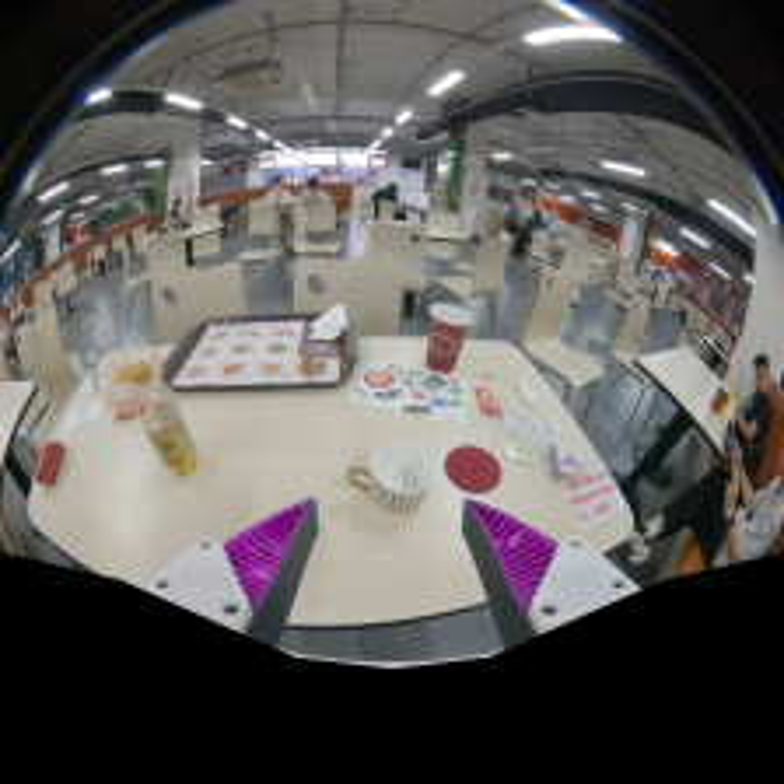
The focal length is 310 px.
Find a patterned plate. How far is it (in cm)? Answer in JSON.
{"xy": [407, 393], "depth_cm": 56.8}
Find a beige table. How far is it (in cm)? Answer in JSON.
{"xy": [211, 509], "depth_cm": 33.1}
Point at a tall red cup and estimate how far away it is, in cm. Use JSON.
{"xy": [446, 337], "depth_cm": 57.9}
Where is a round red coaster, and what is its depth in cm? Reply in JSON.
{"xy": [474, 467], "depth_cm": 44.5}
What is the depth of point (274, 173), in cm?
556.8
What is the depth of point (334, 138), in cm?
545.9
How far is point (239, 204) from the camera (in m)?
5.11
